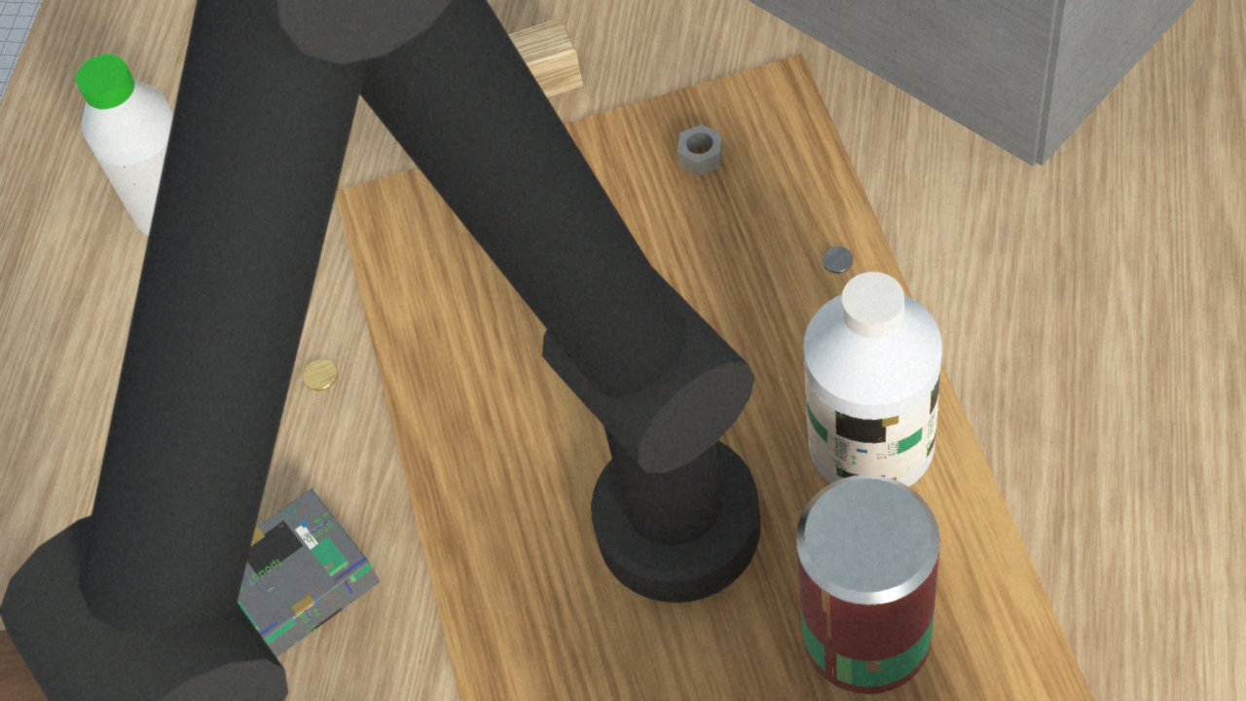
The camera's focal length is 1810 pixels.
Q1. For this image, is the camera closer to the nut at [697, 140] or not, when compared with the can at [867, 582]? True or false?
A1. false

Q2. distance from the nut at [697, 140] to the can at [867, 582] (millimetres)?
A2. 377

Q3. i need the depth for the coin at [837, 259]
I need it in millimetres.
A3. 1058

Q4. Let me know the depth of the spot at pixel [1042, 80]. I need it in millimetres.
A4. 1016

Q5. How far does the spot at pixel [241, 600] lie from the point of view of this shot (millimetres)?
A5. 961

Q6. the depth at the spot at pixel [53, 575] (millimetres)?
A6. 588

Q7. Camera-wise, the spot at pixel [727, 321] or the spot at pixel [913, 578], which is closer?
A7. spot at pixel [913, 578]

Q8. What's the z-distance of the spot at pixel [909, 277] from the camera (millimetres)?
A8. 1051

